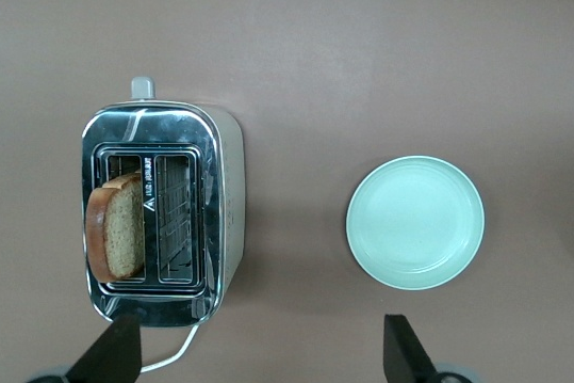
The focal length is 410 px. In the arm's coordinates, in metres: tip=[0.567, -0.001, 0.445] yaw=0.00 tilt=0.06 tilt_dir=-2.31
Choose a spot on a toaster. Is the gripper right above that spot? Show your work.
Toaster: at (222, 216)
Where the gripper would land: (296, 167)
Gap right in the picture ≈ -0.075 m
Gap up in the picture ≈ -0.026 m
Picture right, in the arm's axes = (cos(yaw), sin(yaw)) = (cos(0.00), sin(0.00)) = (1.000, 0.000)
Picture up, in the arm's axes = (-sin(yaw), cos(yaw)) = (0.000, 1.000)
Move = gap right · picture right + gap up · picture up = -0.075 · (1.000, 0.000) + (-0.026) · (0.000, 1.000) = (-0.075, -0.026) m
Target = tip + move = (0.567, -0.001) + (-0.075, -0.026) = (0.492, -0.027) m
Length of the move = √((-0.075)² + (-0.026)²) = 0.079 m
Lined up (within 0.02 m)? 0.079 ≥ 0.02, so no
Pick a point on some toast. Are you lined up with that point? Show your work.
Toast: at (116, 226)
Where the gripper would land: (296, 167)
Gap right in the picture ≈ -0.177 m
Gap up in the picture ≈ -0.028 m
Picture right, in the arm's axes = (cos(yaw), sin(yaw)) = (cos(0.00), sin(0.00)) = (1.000, 0.000)
Picture up, in the arm's axes = (-sin(yaw), cos(yaw)) = (0.000, 1.000)
Move = gap right · picture right + gap up · picture up = -0.177 · (1.000, 0.000) + (-0.028) · (0.000, 1.000) = (-0.177, -0.028) m
Target = tip + move = (0.567, -0.001) + (-0.177, -0.028) = (0.390, -0.029) m
Length of the move = √((-0.177)² + (-0.028)²) = 0.179 m
Lined up (within 0.02 m)? 0.179 ≥ 0.02, so no
